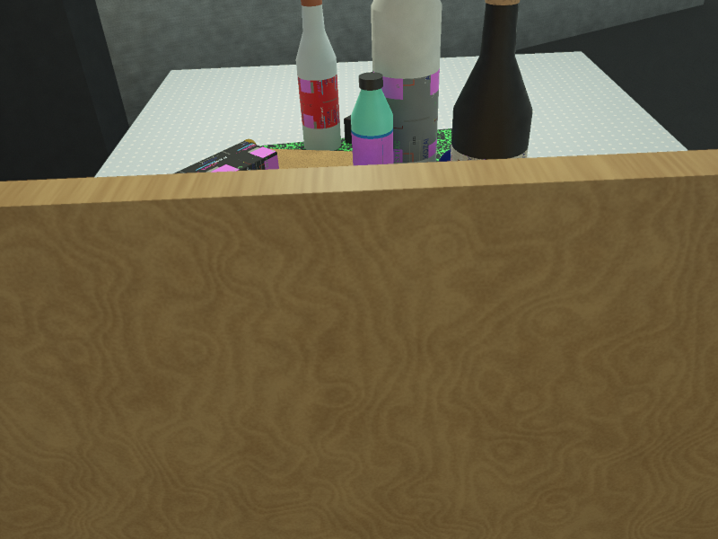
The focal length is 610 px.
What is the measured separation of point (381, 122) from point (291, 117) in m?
0.38

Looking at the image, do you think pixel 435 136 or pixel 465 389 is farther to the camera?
pixel 435 136

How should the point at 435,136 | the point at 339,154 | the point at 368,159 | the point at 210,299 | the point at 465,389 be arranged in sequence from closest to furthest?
the point at 210,299 → the point at 465,389 → the point at 368,159 → the point at 435,136 → the point at 339,154

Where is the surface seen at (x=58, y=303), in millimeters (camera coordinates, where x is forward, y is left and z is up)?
(241, 118, -13)

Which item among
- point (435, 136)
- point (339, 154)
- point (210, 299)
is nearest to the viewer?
point (210, 299)

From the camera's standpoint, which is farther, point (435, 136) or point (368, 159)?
point (435, 136)

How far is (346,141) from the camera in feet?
3.26

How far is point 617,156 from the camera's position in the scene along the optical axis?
0.23 m

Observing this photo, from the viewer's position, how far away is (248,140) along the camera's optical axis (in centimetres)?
95.9

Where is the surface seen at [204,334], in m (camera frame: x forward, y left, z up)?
(0.252, 0.063, -0.027)

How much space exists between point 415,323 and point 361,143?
1.845 feet

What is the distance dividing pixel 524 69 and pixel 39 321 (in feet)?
3.93

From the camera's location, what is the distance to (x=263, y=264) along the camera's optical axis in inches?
9.14

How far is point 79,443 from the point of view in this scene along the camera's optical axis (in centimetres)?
28.9

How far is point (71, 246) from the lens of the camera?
22.6cm

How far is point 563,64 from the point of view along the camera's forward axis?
4.195 feet

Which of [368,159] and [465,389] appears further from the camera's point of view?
[368,159]

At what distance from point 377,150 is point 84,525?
1.856 ft

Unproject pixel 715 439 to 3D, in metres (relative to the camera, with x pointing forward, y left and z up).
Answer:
(0.298, -0.173, -0.082)

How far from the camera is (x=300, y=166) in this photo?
887mm

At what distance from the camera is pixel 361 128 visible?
0.77m

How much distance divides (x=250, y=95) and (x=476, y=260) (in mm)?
1052

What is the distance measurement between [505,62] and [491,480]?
1.272 ft
